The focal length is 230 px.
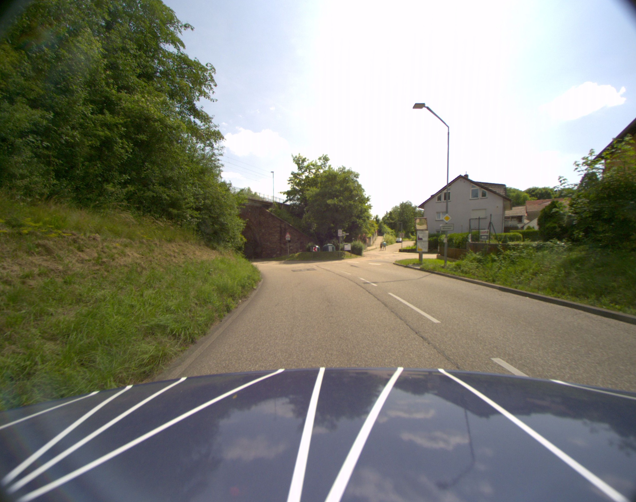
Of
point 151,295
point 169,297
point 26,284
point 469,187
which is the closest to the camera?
point 26,284

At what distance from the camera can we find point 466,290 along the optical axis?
25.2ft

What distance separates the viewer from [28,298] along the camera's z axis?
2988 millimetres

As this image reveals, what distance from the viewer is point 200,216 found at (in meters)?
11.3

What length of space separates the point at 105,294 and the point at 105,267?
966mm

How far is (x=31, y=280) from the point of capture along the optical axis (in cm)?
334

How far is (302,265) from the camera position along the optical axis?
75.5 feet

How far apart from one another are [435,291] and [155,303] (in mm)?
7669

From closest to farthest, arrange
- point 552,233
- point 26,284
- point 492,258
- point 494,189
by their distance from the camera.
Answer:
point 26,284 → point 552,233 → point 492,258 → point 494,189

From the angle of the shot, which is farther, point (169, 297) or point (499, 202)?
point (499, 202)

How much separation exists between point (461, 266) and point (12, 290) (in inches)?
545

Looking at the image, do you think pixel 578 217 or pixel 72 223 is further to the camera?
pixel 578 217

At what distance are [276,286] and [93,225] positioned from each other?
21.6 ft

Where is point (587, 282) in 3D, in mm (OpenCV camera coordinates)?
(7149, 823, 5952)

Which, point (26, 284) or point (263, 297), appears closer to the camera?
point (26, 284)

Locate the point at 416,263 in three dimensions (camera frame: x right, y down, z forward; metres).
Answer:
(6.93, 0.87, 16.00)

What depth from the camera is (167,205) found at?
862 centimetres

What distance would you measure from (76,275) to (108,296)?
69 cm

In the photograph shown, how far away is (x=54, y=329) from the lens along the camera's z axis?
2.80m

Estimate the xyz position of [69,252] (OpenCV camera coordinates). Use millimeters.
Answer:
(-4532, 34, 4321)

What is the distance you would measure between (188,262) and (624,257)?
12396mm

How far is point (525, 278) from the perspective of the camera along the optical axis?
7.68 metres

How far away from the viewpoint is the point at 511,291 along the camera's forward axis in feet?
22.5
